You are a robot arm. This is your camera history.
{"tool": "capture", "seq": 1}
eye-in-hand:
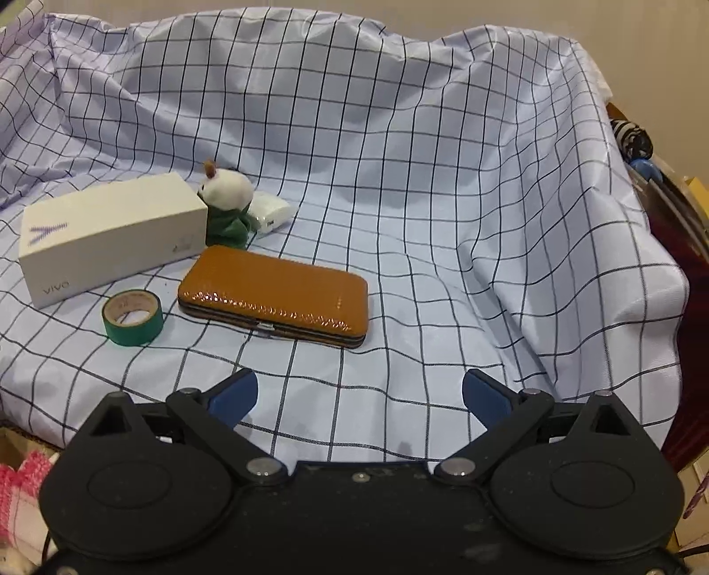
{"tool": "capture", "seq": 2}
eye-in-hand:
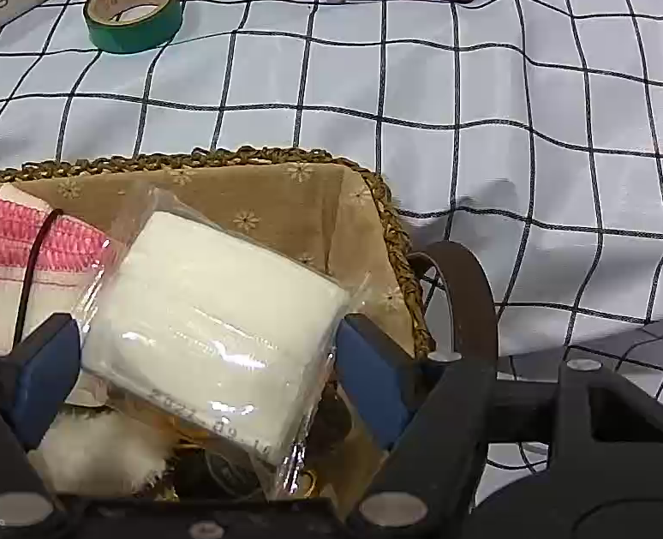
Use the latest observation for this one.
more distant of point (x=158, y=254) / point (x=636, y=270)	Point (x=636, y=270)
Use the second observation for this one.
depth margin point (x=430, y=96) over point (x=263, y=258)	12.5 cm
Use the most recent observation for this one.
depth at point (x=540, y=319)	26.9 cm
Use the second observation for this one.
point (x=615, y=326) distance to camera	26.3 cm
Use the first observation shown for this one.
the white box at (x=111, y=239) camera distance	20.6 cm
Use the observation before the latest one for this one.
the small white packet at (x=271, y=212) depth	34.5 cm
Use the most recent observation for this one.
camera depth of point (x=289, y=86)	26.8 cm
